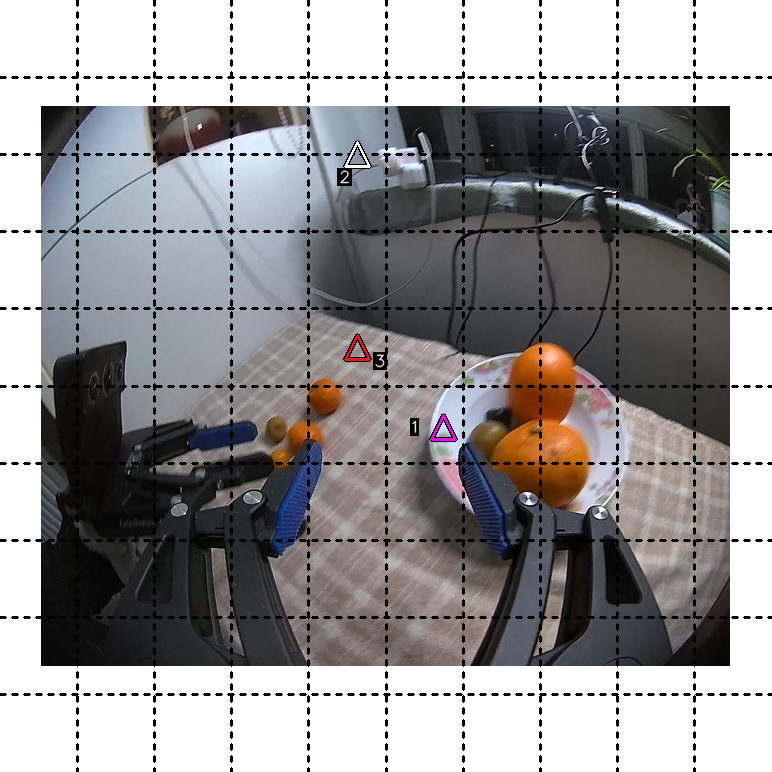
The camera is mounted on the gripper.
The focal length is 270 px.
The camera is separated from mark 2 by 0.429 m.
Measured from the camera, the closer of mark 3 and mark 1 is mark 1.
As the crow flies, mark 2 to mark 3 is 0.456 m.
